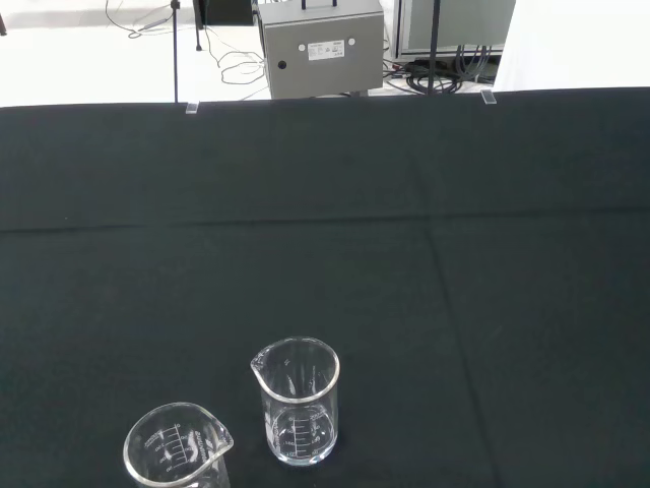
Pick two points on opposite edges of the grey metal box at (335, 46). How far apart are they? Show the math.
Physical span: about 38.6 cm
Opposite edges: (264, 51), (382, 44)
Apparent span = sqrt((382 - 264)^2 + (51 - 44)^2) = 118 px
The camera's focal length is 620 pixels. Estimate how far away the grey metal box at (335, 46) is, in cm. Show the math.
Distance = focal length * physical span / apparent span = 620 * 38.6 / 118 = 202.8 cm
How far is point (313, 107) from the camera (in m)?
1.03
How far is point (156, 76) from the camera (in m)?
2.51
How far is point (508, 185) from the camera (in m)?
0.86
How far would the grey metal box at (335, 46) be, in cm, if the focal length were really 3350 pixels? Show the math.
Distance = focal length * physical span / apparent span = 3350 * 38.6 / 118 = 1095.8 cm
